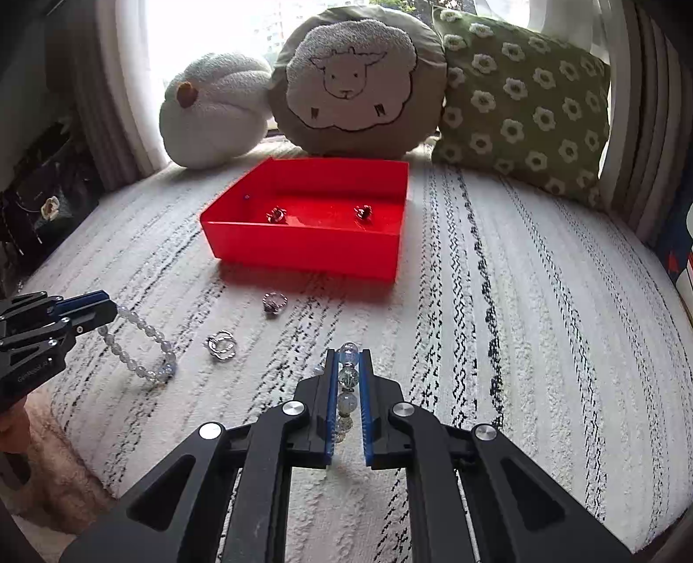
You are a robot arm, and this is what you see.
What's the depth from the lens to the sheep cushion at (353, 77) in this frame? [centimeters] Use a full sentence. In this image, the depth of the sheep cushion at (353, 77) is roughly 36.8 centimeters.
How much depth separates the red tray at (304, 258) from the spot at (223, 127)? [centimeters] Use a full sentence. The spot at (223, 127) sits deeper in the scene than the red tray at (304, 258), by 21.8 centimeters.
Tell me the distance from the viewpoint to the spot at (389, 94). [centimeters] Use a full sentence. The z-distance from the camera to the spot at (389, 94) is 37.9 centimeters.
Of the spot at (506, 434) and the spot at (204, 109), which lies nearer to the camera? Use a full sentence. Between the spot at (506, 434) and the spot at (204, 109), the one that comes first in depth is the spot at (506, 434).
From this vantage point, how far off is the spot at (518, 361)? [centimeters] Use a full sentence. Measured from the camera, the spot at (518, 361) is 17.4 centimeters away.
